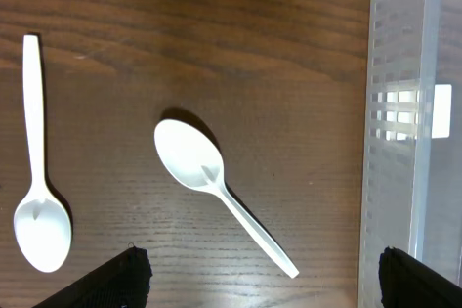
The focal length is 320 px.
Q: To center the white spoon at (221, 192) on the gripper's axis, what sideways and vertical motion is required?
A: Left: 3.1 cm and down: 6.4 cm.
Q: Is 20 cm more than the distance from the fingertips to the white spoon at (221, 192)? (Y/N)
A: Y.
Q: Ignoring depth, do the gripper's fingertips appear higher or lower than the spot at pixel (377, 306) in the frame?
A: Higher.
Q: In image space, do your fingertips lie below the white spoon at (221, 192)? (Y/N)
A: Y.
